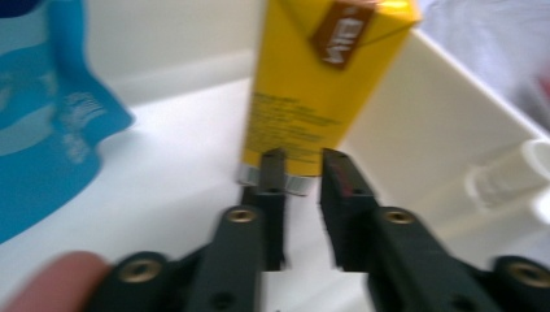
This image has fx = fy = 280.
Q1. Give the 3D distance separating the surface at (x=481, y=126) and the surface at (x=232, y=156). (Unit: cm) Return JSON.
A1. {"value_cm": 12.0}

Q2. Give the 3D distance separating the surface at (x=127, y=113) and the surface at (x=253, y=200). (Unit: cm) Return JSON.
A2. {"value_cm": 10.7}

Q3. Give the 3D distance separating the surface at (x=190, y=163) and the surface at (x=478, y=174). (Unit: cm) Return JSON.
A3. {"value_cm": 13.7}

Q4. How far does the surface at (x=78, y=246) lie from the point of view of this shot (cm)? Return JSON.
A4. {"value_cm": 12.6}

Q5. Given 10 cm, is the surface at (x=232, y=156) nearer the camera than that? Return JSON.
A5. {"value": false}

Q6. the depth at the surface at (x=253, y=200) (cm)? Return JSON.
A6. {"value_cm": 7.9}

Q7. Is the surface at (x=127, y=113) nearer the camera than the surface at (x=481, y=126) is? Return JSON.
A7. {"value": false}

Q8. How far back from the lens is the surface at (x=478, y=174) (cm)? Return JSON.
A8. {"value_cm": 11.2}

